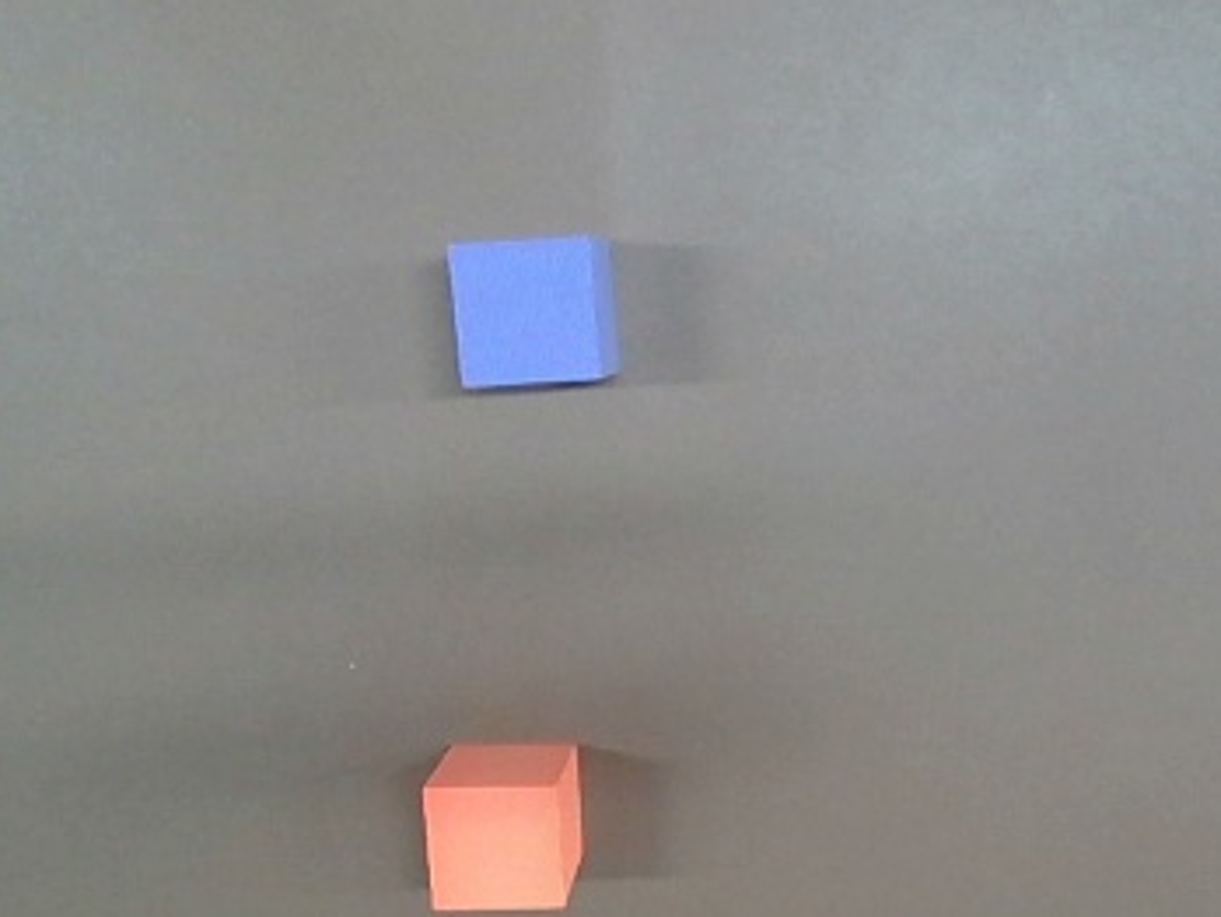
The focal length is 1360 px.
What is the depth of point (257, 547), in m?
0.651
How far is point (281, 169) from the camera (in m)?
0.614
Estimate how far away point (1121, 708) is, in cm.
66.4
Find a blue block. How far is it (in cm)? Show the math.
Pixel: (537, 320)
Edges: (455, 317), (612, 307)
Size in the image = √((612 - 455)² + (317 - 307)²) = 157 px
Actual size ≈ 6.7 cm
Depth = focal length × actual size / size in the image = 1360 × 6.7 / 157 = 58.0 cm
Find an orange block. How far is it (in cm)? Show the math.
Pixel: (498, 799)
Edges: (503, 747), (503, 908)
Size in the image = 908 - 747 = 161 px
Actual size ≈ 7.5 cm
Depth = focal length × actual size / size in the image = 1360 × 7.5 / 161 = 63.4 cm
